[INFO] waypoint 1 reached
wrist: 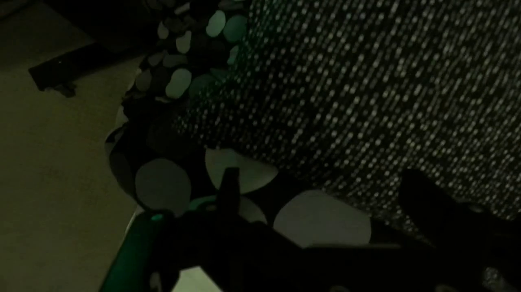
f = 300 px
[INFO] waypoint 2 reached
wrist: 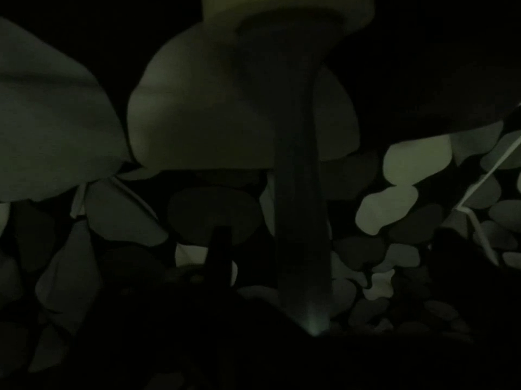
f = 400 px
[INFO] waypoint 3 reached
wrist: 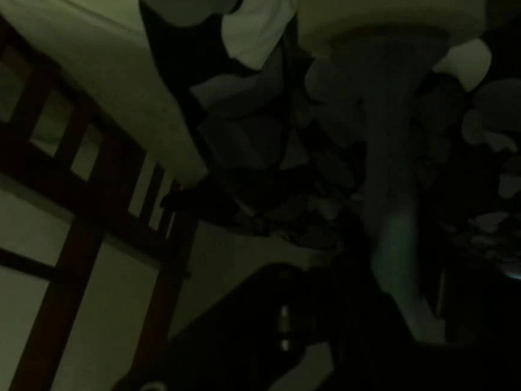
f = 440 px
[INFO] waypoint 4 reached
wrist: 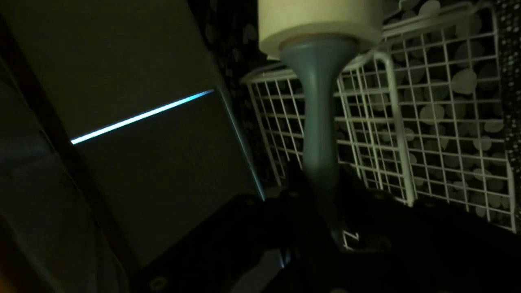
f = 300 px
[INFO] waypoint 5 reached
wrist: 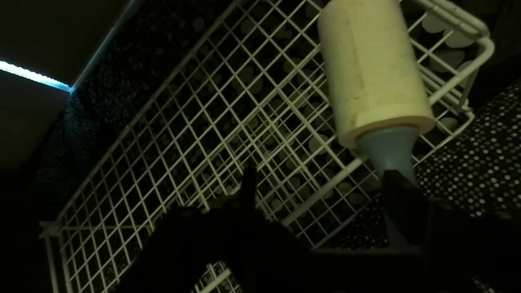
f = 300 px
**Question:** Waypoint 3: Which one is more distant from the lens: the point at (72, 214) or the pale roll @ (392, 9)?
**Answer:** the point at (72, 214)

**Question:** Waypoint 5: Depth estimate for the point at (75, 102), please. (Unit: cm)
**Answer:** 107.9 cm

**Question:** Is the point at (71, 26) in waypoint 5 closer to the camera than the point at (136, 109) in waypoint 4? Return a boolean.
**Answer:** true

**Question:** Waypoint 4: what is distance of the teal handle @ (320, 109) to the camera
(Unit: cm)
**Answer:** 14.1 cm

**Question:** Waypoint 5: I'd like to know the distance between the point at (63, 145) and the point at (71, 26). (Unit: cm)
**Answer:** 40.5 cm

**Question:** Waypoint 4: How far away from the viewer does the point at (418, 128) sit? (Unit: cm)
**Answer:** 51.7 cm

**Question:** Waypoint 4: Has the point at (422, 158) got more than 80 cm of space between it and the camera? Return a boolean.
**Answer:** false

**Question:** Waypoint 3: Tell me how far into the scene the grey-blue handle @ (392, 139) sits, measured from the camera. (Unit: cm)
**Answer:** 14.4 cm

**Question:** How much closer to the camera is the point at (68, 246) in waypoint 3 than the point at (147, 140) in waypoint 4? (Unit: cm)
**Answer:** 35.6 cm

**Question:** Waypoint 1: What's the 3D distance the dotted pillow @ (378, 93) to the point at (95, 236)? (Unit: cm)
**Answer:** 124.3 cm

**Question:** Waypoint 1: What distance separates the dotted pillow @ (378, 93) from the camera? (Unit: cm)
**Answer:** 28.1 cm

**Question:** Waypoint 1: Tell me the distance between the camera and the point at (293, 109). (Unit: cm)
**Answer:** 28.7 cm

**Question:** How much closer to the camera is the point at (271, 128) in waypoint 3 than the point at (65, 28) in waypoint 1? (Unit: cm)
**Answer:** 56.9 cm

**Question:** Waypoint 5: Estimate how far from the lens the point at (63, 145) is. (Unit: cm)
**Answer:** 103.5 cm

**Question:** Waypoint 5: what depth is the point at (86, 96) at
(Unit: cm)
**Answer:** 105.1 cm

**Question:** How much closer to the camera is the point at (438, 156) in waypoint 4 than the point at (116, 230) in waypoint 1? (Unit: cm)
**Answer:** 67.1 cm

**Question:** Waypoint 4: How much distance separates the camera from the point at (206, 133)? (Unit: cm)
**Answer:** 131.6 cm

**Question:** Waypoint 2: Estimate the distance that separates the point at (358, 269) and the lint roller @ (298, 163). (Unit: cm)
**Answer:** 26.7 cm

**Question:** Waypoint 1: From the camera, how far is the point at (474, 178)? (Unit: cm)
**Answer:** 31.2 cm

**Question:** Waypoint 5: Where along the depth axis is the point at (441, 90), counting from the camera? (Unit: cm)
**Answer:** 22.8 cm

